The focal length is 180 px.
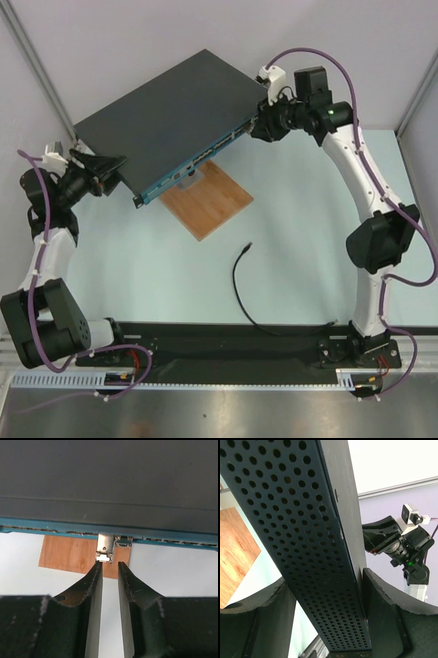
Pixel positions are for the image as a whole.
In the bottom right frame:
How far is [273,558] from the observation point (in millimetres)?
94

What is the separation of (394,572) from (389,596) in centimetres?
88.6

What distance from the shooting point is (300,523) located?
0.08 metres

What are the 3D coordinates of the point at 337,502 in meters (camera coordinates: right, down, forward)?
(0.004, -0.019, 0.075)

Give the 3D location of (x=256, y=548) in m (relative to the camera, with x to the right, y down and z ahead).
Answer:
(-0.196, -0.002, 0.487)

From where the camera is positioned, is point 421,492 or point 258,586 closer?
point 258,586

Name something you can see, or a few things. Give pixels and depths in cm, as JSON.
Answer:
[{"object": "perforated side wall", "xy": [308, 530], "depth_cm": 8.2}]

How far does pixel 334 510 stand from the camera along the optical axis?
75 mm

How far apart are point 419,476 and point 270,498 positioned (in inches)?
39.47

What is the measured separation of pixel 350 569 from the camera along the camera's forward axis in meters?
0.09

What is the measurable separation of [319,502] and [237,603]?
0.06 m

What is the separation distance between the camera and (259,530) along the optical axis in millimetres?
85

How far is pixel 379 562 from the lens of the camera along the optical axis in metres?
0.94

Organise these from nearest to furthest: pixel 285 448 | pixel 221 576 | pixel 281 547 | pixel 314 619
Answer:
1. pixel 285 448
2. pixel 281 547
3. pixel 314 619
4. pixel 221 576

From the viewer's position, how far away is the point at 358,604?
0.365 ft

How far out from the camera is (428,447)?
2.510 feet

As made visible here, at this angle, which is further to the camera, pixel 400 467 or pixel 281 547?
pixel 400 467

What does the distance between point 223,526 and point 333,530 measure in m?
0.38
